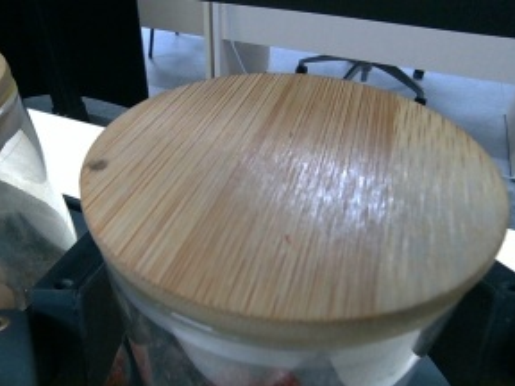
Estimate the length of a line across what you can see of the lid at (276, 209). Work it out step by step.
Real size ~ 6.1 cm
Opposite edges: (84, 209), (506, 209)
Size in the image = 506 - 84 = 422 px
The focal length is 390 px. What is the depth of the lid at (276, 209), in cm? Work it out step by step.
Depth = focal length * real size / size in the image = 390 * 6.1 / 422 = 5.6 cm
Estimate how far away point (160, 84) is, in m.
2.05
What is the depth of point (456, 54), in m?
1.23
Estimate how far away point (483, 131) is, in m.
1.68
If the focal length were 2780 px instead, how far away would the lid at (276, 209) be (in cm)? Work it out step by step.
Depth = focal length * real size / size in the image = 2780 * 6.1 / 422 = 40.2 cm
